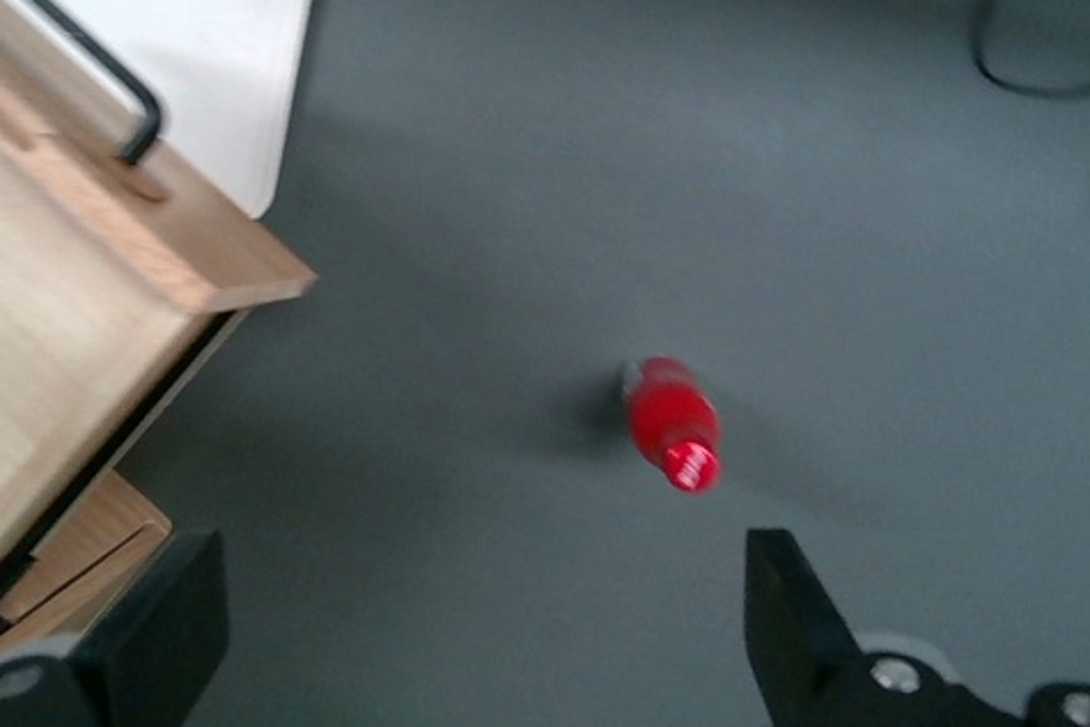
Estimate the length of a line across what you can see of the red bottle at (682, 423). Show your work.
True size ≈ 4.9 cm
Edges: (634, 433), (717, 416)
Size in the image = √((717 − 634)² + (433 − 416)²) = 85 px
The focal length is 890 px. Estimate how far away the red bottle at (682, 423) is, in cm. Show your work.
Distance = focal length × true size / size in the image = 890 × 4.9 / 85 = 51.3 cm
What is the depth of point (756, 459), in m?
0.644
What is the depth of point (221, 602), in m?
0.144
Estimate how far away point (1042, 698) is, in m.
0.092
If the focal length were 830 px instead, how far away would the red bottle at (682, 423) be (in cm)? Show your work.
Distance = focal length × true size / size in the image = 830 × 4.9 / 85 = 47.8 cm
